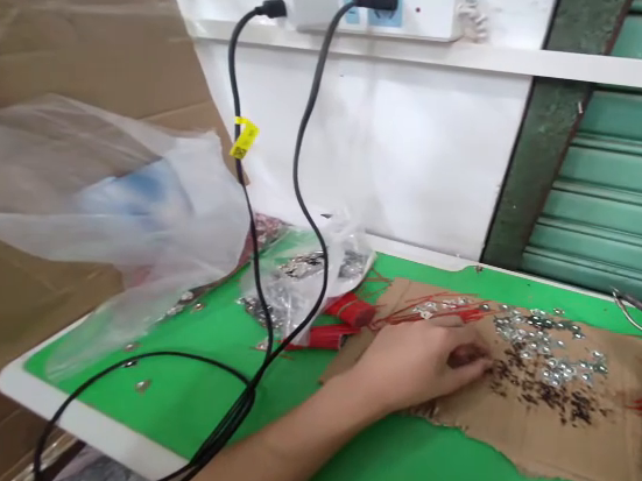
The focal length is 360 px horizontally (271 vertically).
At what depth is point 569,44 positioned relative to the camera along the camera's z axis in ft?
0.801

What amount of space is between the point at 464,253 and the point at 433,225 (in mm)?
76

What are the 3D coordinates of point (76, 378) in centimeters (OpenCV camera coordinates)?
(-24.3, 19.1, 48.3)

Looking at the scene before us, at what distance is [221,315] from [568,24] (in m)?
0.534

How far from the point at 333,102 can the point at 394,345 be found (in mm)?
368

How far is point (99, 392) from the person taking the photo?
45.7 cm

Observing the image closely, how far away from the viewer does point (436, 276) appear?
474 millimetres

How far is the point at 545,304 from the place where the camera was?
1.359ft

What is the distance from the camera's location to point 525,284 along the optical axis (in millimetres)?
441

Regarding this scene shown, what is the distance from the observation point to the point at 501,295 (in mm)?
433

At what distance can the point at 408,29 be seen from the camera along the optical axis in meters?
0.284

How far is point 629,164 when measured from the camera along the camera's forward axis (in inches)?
11.99

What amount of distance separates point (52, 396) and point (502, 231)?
1.778 ft

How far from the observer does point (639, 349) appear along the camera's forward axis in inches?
13.29

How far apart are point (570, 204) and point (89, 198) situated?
1.785 ft

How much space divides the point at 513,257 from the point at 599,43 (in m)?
0.348

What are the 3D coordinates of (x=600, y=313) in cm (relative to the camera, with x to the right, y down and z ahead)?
(34.5, 12.6, 38.8)

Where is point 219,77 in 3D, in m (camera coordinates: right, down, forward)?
(-0.124, -0.281, 0.509)
